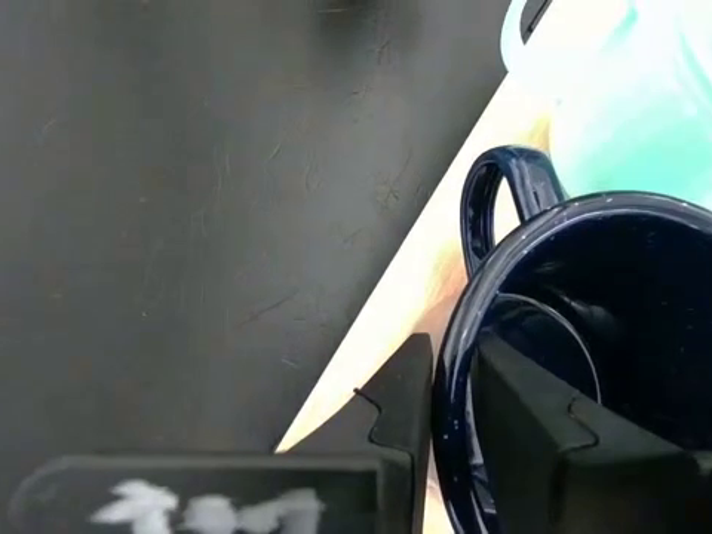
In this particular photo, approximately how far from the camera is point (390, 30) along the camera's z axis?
0.38 metres

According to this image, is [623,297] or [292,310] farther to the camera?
[292,310]

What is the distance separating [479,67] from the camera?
1.271ft

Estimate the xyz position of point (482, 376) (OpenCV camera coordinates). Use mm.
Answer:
(24, 21, 88)

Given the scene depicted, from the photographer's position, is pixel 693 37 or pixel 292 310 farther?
pixel 292 310

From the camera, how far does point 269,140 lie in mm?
354

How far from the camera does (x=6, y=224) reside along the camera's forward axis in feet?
1.05

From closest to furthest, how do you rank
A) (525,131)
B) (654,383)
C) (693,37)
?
(693,37), (654,383), (525,131)

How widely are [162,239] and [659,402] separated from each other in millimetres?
298

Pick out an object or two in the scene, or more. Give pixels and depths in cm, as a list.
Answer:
- large black handled mug (654, 349): 14.5 cm

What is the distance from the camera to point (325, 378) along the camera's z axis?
0.18 m

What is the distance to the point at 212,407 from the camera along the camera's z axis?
0.31m

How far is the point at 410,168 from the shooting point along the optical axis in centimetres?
36.0

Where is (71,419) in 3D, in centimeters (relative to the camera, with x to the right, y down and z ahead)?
(-16.7, 9.0, 29.8)

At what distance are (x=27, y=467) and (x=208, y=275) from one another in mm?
146

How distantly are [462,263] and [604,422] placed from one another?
137mm

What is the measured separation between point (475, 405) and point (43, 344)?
0.987 feet

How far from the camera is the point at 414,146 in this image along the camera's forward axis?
1.199ft
